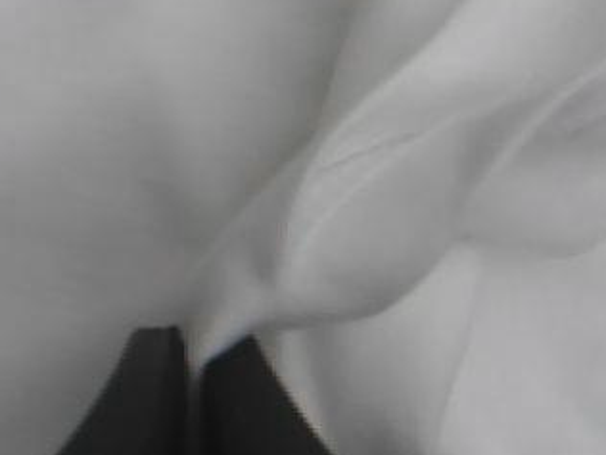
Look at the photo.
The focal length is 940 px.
### What is the depth value of pixel <129, 365>?
106 millimeters

### Could you estimate how far pixel <160, 434> is from the camera?
94 millimeters

### How far back from the lens is pixel <238, 434>?
94 millimeters

### Find the distance between pixel <160, 434> and pixel <129, 365>.
14 millimeters

### please estimate depth for pixel <91, 442>
90 millimeters

### Report the point-to-point distance between pixel <91, 442> and pixel <238, 434>.
14 millimeters

